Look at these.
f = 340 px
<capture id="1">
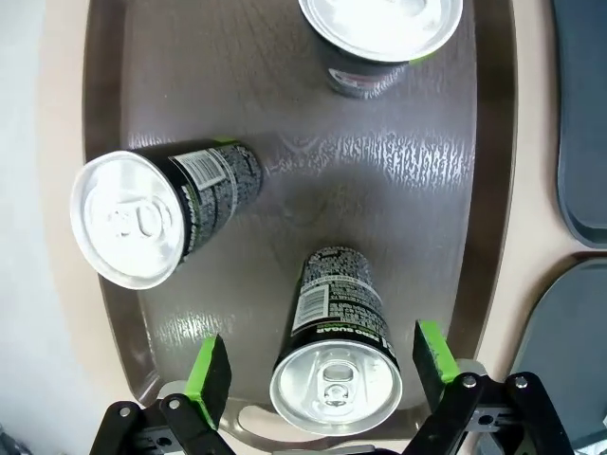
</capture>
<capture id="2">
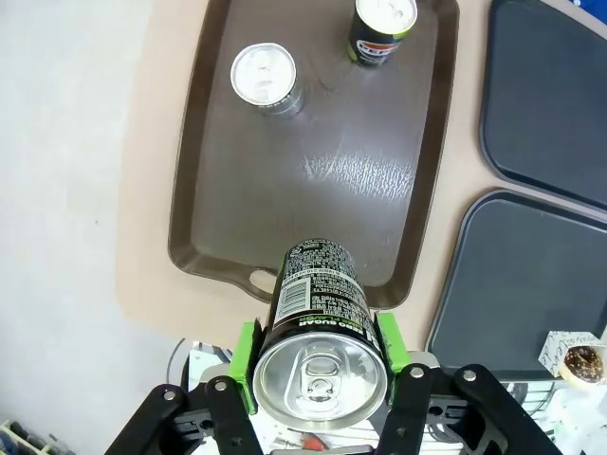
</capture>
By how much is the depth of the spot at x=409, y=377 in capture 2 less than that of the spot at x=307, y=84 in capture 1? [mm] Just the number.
102
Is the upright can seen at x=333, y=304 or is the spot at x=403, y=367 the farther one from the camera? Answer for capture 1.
spot at x=403, y=367
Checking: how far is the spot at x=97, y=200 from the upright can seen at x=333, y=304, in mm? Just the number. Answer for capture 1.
104
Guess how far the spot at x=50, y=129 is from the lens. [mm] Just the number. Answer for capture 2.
1164
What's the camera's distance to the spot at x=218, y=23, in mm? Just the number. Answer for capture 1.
196
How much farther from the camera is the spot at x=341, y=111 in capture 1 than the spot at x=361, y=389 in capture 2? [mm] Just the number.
89
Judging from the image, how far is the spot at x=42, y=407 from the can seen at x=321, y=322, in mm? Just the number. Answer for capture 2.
2513
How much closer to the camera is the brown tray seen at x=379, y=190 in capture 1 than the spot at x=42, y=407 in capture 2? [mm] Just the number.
1351
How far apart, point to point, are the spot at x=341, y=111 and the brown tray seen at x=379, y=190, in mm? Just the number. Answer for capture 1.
56
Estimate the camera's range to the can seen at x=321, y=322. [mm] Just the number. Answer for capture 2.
118
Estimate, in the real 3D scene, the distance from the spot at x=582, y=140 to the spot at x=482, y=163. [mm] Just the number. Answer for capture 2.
176
